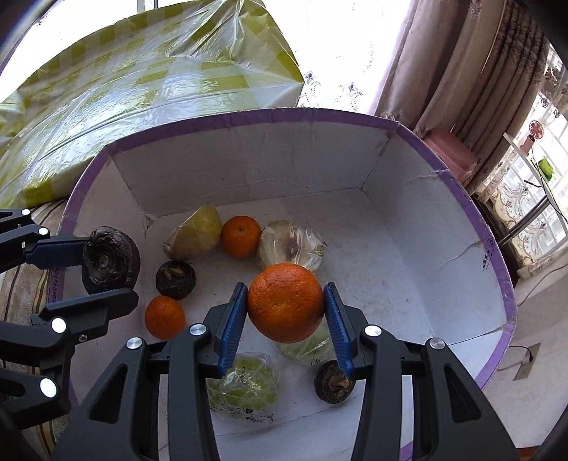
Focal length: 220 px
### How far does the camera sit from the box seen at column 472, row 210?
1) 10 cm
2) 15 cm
2

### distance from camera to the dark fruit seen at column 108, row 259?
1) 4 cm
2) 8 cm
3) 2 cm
2

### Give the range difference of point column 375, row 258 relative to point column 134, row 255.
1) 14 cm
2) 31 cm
1

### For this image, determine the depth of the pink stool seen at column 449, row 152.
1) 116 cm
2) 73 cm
2

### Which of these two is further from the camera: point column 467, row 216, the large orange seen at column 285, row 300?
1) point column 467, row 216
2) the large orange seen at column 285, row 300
1

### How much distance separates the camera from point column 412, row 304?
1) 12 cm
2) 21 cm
2

